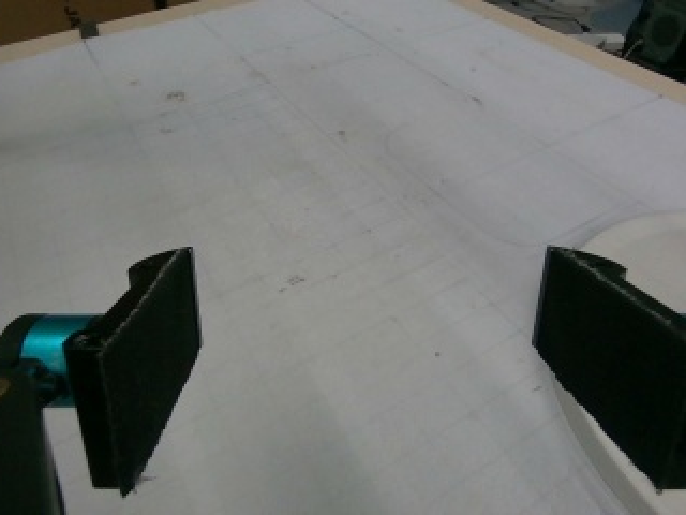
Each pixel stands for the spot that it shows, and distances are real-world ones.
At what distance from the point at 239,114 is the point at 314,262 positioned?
17.6cm

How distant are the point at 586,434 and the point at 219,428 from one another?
0.486ft

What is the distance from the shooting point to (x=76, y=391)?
6.4 cm

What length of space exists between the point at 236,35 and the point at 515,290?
397 millimetres

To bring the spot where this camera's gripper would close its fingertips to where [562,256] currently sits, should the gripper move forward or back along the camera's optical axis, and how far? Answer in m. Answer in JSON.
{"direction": "back", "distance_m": 0.020}

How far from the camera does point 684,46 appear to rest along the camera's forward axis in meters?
1.369

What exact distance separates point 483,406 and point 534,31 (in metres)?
0.420

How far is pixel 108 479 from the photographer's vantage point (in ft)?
0.219

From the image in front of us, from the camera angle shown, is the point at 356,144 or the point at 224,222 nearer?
the point at 224,222

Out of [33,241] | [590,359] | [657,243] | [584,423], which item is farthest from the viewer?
[33,241]

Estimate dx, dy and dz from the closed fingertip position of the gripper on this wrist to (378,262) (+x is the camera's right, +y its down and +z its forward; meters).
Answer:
(0.016, -0.003, 0.146)

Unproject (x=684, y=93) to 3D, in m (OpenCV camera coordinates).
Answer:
(0.272, -0.131, 0.383)

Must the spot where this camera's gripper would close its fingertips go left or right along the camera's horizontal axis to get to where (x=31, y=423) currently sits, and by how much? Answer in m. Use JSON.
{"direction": "left", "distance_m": 0.039}

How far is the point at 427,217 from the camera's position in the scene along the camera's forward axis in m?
0.283

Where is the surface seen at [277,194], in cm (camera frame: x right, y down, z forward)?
(-4.3, -4.1, 30.1)

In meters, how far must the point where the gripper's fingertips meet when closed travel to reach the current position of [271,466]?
0.109

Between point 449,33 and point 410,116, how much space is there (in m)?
0.170

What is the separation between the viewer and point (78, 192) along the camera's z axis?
30.4cm

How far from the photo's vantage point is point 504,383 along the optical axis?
20.9 centimetres

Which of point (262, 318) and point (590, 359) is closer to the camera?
point (590, 359)

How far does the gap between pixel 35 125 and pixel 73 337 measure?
1.266 ft

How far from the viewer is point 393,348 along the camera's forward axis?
22.0 cm

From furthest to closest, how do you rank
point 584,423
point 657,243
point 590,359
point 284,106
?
point 284,106
point 657,243
point 584,423
point 590,359

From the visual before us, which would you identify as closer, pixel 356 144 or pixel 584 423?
pixel 584 423

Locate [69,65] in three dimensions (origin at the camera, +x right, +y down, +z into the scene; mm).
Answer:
(-268, -189, 441)

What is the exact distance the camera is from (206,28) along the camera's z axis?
0.494 metres

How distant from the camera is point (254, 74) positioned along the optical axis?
1.375ft
